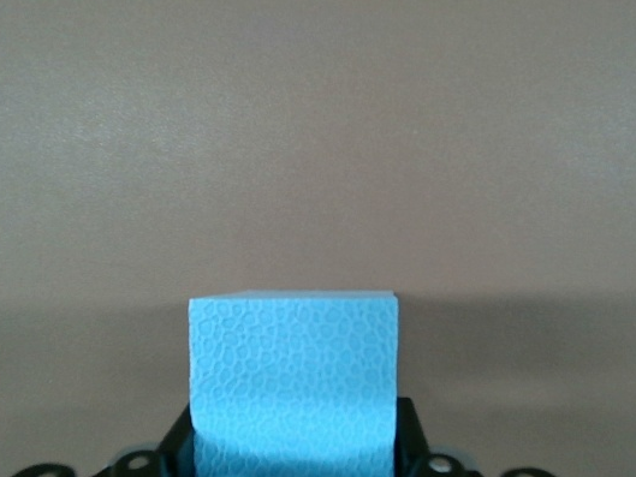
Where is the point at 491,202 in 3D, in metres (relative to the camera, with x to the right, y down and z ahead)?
(0.071, -0.015, 0.187)

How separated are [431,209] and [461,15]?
7.9 centimetres

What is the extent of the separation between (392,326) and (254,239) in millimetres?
79

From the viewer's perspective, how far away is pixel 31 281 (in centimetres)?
19.4

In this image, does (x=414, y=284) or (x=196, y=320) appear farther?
(x=414, y=284)

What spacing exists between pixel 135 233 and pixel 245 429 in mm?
99

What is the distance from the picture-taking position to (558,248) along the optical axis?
187mm

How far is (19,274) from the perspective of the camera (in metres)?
0.194

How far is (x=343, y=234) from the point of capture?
189mm

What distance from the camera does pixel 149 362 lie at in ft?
0.634

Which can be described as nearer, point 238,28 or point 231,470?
point 231,470

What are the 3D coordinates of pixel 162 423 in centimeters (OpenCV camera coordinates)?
(-6.5, 7.7, 19.4)

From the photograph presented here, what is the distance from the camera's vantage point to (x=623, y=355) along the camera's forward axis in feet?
0.612

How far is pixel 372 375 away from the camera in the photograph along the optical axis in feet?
0.435

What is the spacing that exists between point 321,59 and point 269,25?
0.97 inches

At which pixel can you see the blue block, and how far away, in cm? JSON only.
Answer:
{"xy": [292, 404], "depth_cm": 13.5}

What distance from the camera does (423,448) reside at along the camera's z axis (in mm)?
121
